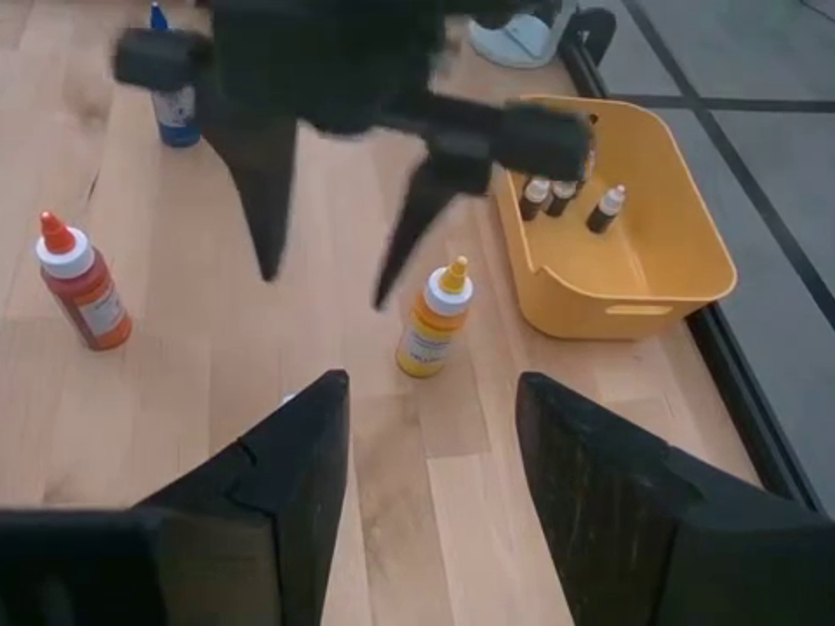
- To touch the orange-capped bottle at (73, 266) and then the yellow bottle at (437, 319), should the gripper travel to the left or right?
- Right.
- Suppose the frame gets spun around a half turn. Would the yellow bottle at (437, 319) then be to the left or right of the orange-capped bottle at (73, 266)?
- Left.
